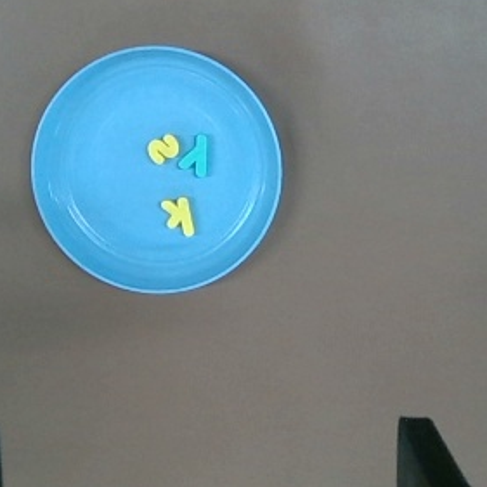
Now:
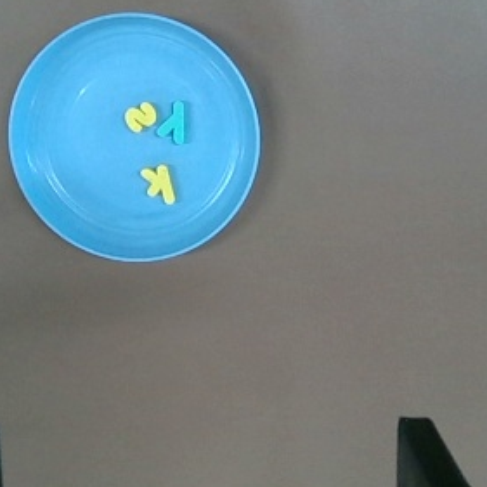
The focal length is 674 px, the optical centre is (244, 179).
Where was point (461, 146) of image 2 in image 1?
[481, 187]
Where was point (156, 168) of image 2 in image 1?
[177, 200]
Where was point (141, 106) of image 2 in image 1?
[164, 138]
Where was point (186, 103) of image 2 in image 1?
[209, 136]
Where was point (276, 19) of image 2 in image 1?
[301, 57]
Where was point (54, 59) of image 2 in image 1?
[80, 89]
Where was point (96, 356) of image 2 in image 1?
[108, 386]
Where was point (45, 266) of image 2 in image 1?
[61, 294]
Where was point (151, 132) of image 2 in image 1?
[173, 164]
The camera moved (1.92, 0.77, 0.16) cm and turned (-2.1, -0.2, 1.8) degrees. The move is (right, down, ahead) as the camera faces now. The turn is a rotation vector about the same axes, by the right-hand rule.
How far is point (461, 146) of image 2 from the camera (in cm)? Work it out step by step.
Same point in image 1: (481, 187)
Lens distortion: small
Without the rotation = (481, 187) rotated by (2.1, 0.2, -1.8) degrees = (483, 155)
Shift in x = 483 - 461 = 22 px
Pixels from centre = 483 - 244 = 239 px
Depth = (focal length · move right - pixels from centre · move ahead) / shift = (674 · 1.92 - 239 · 0.16) / 22 = (1294.08 - 38.24) / 22 = 1255.84 / 22 = 57.1 cm
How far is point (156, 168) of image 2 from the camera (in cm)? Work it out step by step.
Same point in image 1: (177, 200)
Lens distortion: small
Without the rotation = (177, 200) rotated by (2.1, 0.2, -1.8) degrees = (180, 177)
Shift in x = 180 - 156 = 24 px
Pixels from centre = 180 - 244 = -64 px
Depth = (focal length · move right - pixels from centre · move ahead) / shift = (674 · 1.92 - (-64) · 0.16) / 24 = (1294.08 - (-10.24)) / 24 = 1304.32 / 24 = 54.3 cm
